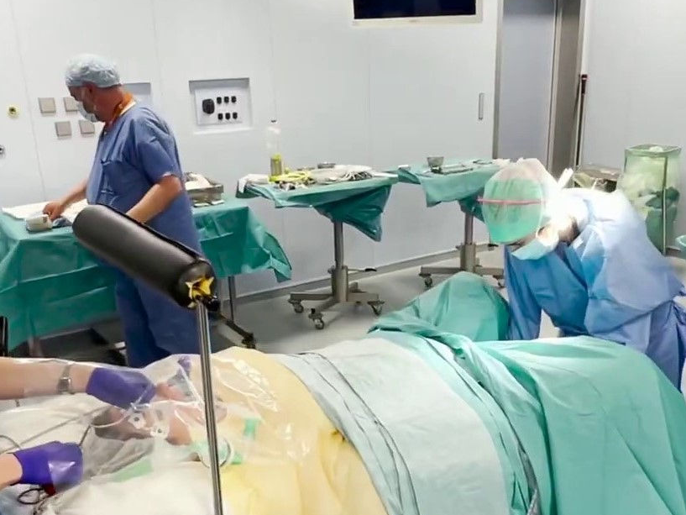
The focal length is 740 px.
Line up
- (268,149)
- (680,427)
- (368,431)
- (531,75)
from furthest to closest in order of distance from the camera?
(531,75), (268,149), (680,427), (368,431)

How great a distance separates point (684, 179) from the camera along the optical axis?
5554mm

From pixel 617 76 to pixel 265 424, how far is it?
5.37m

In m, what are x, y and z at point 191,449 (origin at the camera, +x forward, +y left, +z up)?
(1.31, 0.27, -0.35)

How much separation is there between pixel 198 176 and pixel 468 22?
1.79m

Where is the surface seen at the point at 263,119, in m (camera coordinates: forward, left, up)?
(4.52, 0.48, 0.82)

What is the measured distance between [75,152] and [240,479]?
10.4 feet

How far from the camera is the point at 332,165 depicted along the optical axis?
4.51 meters

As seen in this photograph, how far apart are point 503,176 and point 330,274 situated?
2.58 m

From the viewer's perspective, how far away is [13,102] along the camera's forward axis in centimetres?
374

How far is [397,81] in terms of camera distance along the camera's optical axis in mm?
5060

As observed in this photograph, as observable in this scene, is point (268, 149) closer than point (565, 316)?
No

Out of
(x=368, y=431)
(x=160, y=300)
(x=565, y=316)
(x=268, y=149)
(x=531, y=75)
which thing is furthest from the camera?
(x=531, y=75)

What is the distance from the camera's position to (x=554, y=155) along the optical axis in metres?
6.46

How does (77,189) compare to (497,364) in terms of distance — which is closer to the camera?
(497,364)

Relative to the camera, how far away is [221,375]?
1496 mm

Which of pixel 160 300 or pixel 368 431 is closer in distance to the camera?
pixel 368 431

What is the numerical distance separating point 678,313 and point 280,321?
258 cm

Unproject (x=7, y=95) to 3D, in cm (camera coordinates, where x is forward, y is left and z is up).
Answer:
(372, 166, 79)

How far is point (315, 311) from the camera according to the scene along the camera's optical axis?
4332 millimetres

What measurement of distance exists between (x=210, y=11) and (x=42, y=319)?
1972 mm

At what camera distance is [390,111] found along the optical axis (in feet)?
16.6

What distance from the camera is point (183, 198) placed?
3.14 metres
